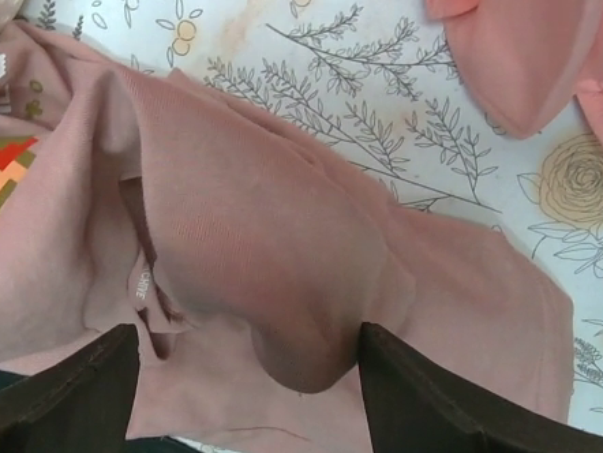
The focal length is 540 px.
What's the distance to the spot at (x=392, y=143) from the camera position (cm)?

25.8 cm

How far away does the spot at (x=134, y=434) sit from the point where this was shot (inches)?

10.3 in

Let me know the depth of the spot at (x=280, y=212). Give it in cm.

14.2 cm

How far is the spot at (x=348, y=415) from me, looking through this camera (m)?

0.254 m

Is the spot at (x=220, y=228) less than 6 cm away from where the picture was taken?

no

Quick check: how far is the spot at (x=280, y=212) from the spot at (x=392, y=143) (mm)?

131 mm

